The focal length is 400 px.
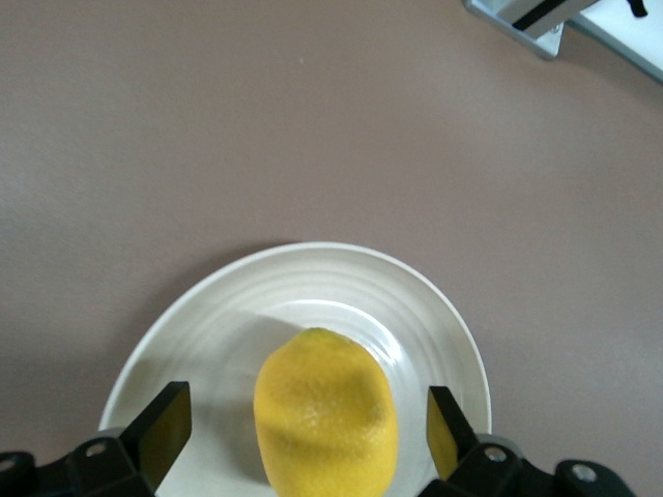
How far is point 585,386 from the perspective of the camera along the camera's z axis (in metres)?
0.288

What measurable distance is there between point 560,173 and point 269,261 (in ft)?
0.746

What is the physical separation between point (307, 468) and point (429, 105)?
21.5 centimetres

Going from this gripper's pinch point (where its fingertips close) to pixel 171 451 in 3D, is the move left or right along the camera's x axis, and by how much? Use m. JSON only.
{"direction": "left", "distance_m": 0.045}

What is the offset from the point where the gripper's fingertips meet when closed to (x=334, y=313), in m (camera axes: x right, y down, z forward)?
(0.010, -0.030, 0.049)

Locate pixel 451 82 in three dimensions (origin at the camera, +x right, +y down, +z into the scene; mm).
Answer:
(76, -111, 260)

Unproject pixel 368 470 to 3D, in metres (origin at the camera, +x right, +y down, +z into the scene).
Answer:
(0.012, 0.081, 0.148)

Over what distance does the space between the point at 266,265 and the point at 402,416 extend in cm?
11.5

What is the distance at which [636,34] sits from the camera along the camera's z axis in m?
0.317

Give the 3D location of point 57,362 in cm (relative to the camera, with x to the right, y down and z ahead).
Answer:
(-12.4, 4.9, 17.7)

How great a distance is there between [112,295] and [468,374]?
19.2 cm

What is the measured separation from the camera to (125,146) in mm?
191

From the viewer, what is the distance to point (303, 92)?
0.224 meters

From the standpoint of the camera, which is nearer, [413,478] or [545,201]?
[413,478]

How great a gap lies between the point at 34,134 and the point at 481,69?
0.260 meters

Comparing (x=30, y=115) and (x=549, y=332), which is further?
(x=549, y=332)

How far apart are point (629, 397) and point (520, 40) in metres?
0.276

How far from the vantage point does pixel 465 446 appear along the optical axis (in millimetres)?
113

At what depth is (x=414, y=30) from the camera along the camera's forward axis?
9.94 inches

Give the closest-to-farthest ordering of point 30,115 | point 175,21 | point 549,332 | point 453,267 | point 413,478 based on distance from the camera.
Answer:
point 30,115 → point 175,21 → point 413,478 → point 453,267 → point 549,332

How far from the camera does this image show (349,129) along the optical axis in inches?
9.18

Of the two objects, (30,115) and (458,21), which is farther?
(458,21)

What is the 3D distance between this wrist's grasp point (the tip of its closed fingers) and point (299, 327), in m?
0.050

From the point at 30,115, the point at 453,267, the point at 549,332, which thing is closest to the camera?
the point at 30,115

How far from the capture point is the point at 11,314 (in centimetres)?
17.2

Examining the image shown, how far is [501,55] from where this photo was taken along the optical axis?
276 millimetres

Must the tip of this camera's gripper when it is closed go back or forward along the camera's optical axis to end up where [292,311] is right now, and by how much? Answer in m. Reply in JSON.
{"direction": "forward", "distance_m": 0.042}
